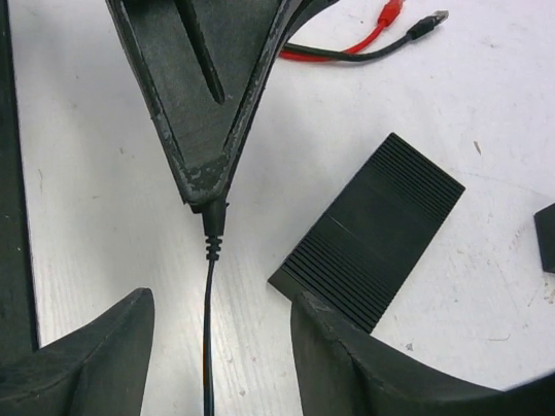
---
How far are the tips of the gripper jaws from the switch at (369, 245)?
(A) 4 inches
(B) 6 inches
B
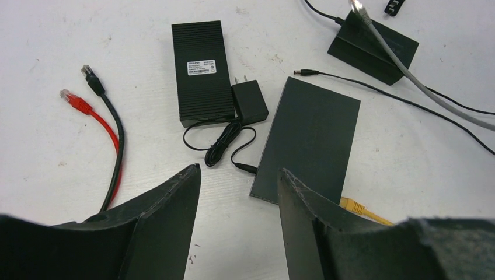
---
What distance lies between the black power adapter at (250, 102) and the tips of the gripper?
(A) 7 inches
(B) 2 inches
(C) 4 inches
A
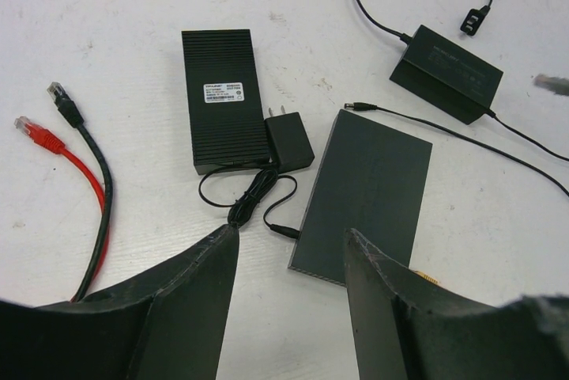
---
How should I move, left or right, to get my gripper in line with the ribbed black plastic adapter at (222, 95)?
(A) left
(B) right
A
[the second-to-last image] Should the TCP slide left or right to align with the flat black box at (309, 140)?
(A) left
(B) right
B
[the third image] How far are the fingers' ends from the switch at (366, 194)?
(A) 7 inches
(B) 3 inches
A
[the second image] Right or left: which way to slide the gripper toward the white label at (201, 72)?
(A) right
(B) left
B
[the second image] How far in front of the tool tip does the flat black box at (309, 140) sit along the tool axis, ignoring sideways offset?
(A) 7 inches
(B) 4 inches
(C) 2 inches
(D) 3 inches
B
